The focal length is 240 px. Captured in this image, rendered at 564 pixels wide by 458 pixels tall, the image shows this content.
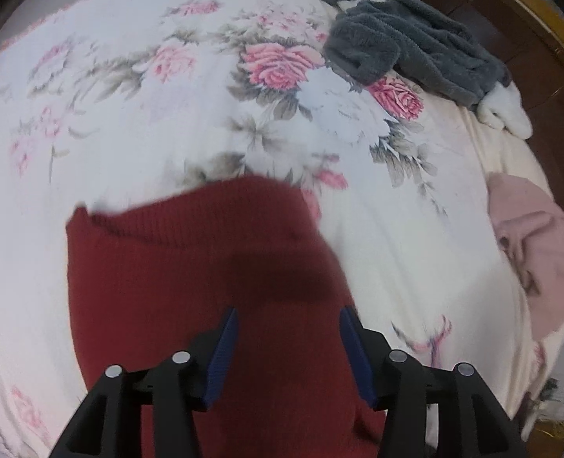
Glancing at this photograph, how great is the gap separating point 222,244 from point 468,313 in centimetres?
37.4

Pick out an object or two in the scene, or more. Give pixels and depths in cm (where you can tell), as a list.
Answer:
- grey garment (414,48)
- red garment (195,295): 19.3 cm
- bed (140,111): 27.1 cm
- wooden headboard (544,52)

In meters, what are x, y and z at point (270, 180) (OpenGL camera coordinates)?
(-0.013, 0.051, -0.253)

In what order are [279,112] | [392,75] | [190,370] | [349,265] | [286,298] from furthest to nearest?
[392,75] > [279,112] > [349,265] > [286,298] > [190,370]

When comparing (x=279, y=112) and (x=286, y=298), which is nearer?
(x=286, y=298)

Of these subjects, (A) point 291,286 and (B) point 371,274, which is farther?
(B) point 371,274

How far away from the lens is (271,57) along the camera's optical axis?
1.107 ft

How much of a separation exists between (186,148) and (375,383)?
289 millimetres

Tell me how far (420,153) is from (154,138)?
1.296ft

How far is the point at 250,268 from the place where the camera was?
212mm

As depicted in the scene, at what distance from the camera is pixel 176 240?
0.692 ft

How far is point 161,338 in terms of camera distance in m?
0.171

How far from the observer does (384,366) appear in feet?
0.227

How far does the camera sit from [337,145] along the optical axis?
0.976 ft

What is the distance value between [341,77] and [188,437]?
0.463m

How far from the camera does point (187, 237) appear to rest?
0.700ft

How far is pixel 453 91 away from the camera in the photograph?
406mm

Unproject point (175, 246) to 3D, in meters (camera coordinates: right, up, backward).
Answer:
(-0.100, -0.015, -0.208)
